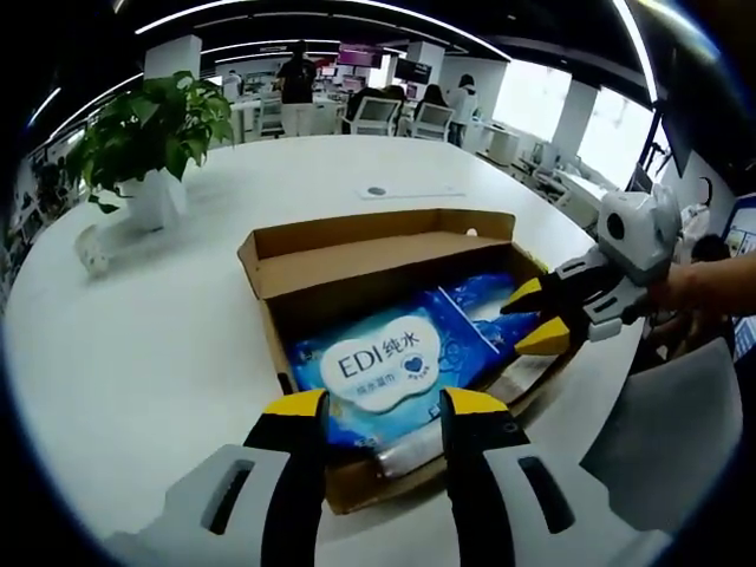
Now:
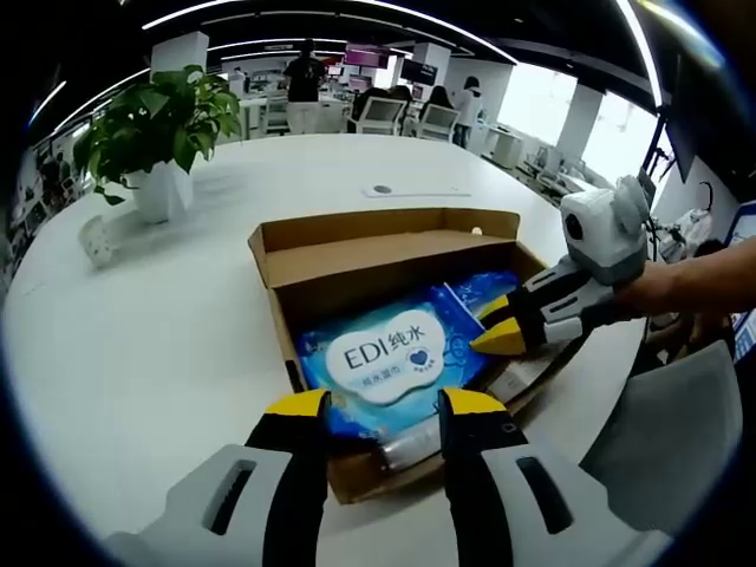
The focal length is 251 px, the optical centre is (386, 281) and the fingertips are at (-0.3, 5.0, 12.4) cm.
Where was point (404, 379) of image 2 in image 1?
[398, 386]
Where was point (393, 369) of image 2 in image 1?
[388, 376]
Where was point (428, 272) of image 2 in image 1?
[422, 276]
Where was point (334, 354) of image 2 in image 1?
[329, 363]
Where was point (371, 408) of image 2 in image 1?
[366, 416]
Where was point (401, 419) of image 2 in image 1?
[396, 427]
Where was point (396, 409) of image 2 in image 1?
[391, 417]
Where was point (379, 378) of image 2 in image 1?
[374, 386]
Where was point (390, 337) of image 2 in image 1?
[384, 344]
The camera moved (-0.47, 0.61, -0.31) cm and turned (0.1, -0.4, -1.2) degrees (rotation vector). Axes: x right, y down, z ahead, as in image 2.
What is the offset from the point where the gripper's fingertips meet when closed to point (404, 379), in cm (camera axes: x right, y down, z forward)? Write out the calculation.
In image 1: (398, 386)
Lens distortion: small
With the camera's turn undone = (398, 386) rotated by (-0.1, 0.4, 1.2) degrees = (398, 387)
Parallax in y = 387 - 379 = 8 px, too small to triangulate
Depth ≈ 19.6 cm
Right of the camera ≈ 1.5 cm
Down from the camera ≈ 8.1 cm
From the fingertips = (right, down, depth) - fingertips = (1.5, 8.1, 19.6) - (-0.3, 5.0, 12.4) = (1.8, 3.1, 7.2) cm
Between the fingers? no
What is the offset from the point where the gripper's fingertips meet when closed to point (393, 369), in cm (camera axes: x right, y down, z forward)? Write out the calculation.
In image 1: (388, 376)
Lens distortion: small
With the camera's turn undone = (388, 376) rotated by (-0.1, 0.4, 1.2) degrees = (388, 377)
Parallax in y = 377 - 369 = 8 px, too small to triangulate
Depth ≈ 20.0 cm
Right of the camera ≈ 0.6 cm
Down from the camera ≈ 7.3 cm
From the fingertips = (right, down, depth) - fingertips = (0.6, 7.3, 20.0) - (-0.3, 5.0, 12.4) = (0.9, 2.3, 7.6) cm
Between the fingers? no
